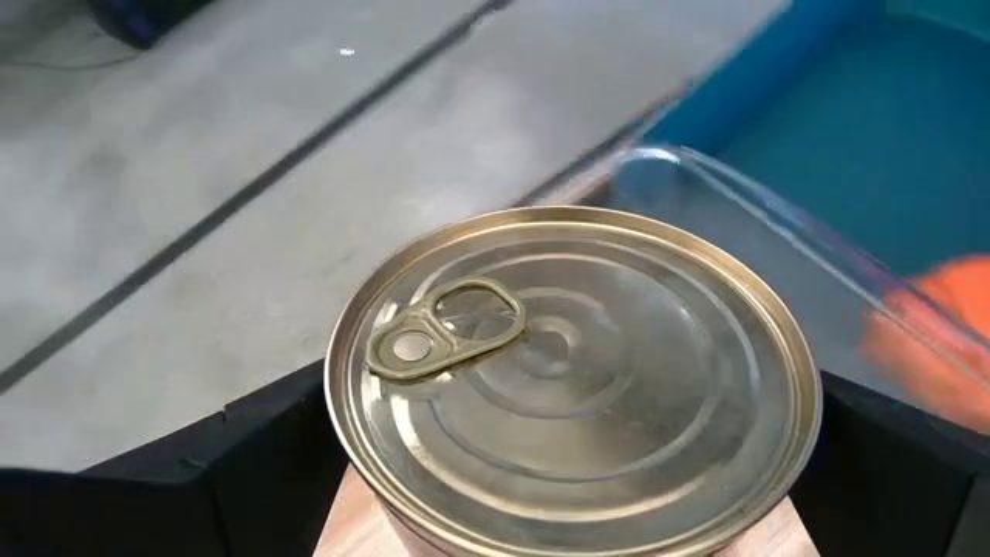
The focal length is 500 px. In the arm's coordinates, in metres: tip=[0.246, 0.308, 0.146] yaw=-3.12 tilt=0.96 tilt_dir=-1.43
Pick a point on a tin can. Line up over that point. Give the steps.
Tin can: at (573, 386)
Spot straight below the gripper: (546, 370)
Error right in the picture ≈ 0.007 m
Error up in the picture ≈ -0.014 m
Picture right, in the arm's axes = (cos(yaw), sin(yaw)) = (cos(-3.12), sin(-3.12)) = (-1.000, -0.022)
Picture up, in the arm's axes = (-sin(yaw), cos(yaw)) = (0.022, -1.000)
Move = error right * picture right + error up * picture up = 0.007 * (-1.000, -0.022) + (-0.014) * (0.022, -1.000) = (-0.007, 0.014) m
Target = tip + move = (0.246, 0.308) + (-0.007, 0.014) = (0.239, 0.322) m
Length of the move = sqrt((-0.007)^2 + 0.014^2) = 0.016 m
Lined up before the move (within 0.02 m)? 0.016 < 0.02, so yes
